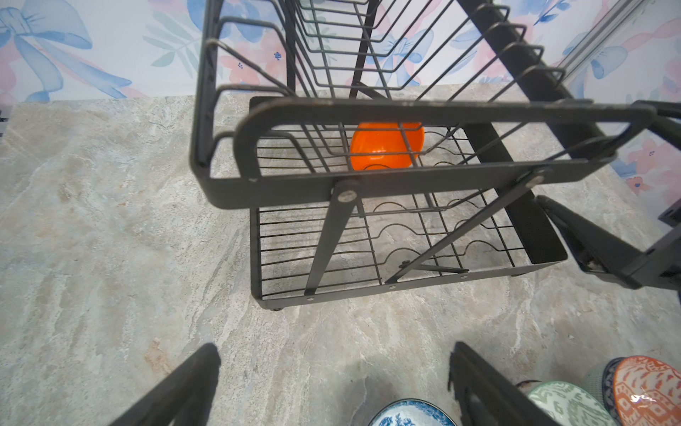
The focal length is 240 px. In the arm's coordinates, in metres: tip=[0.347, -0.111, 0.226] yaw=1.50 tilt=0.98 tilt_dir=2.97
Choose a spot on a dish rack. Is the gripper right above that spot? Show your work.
Dish rack: at (339, 213)
Spot straight below the gripper: (305, 359)
Offset right in the picture ≈ 0.001 m
Offset up in the picture ≈ 0.054 m
Picture right, in the arm's axes = (cos(yaw), sin(yaw)) = (cos(1.50), sin(1.50)) = (0.071, 0.997)
Picture up, in the arm's axes = (-sin(yaw), cos(yaw)) = (-0.997, 0.071)
Move = offset right · picture right + offset up · picture up = 0.001 · (0.071, 0.997) + 0.054 · (-0.997, 0.071) = (-0.054, 0.005) m
Goal = tip + move = (0.347, -0.111) + (-0.054, 0.005) = (0.293, -0.106) m
Distance to move = √((-0.054)² + 0.005²) = 0.054 m
Lined up (within 0.02 m)? 0.054 ≥ 0.02, so no
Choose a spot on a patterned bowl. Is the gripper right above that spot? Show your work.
Patterned bowl: at (408, 411)
Spot straight below the gripper: (305, 359)
Offset right in the picture ≈ 0.110 m
Offset up in the picture ≈ -0.046 m
Picture right, in the arm's axes = (cos(yaw), sin(yaw)) = (cos(1.50), sin(1.50)) = (0.071, 0.997)
Picture up, in the arm's axes = (-sin(yaw), cos(yaw)) = (-0.997, 0.071)
Move = offset right · picture right + offset up · picture up = 0.110 · (0.071, 0.997) + (-0.046) · (-0.997, 0.071) = (0.054, 0.106) m
Goal = tip + move = (0.347, -0.111) + (0.054, 0.106) = (0.401, -0.005) m
Distance to move = √(0.054² + 0.106²) = 0.119 m
Lined up (within 0.02 m)? 0.119 ≥ 0.02, so no
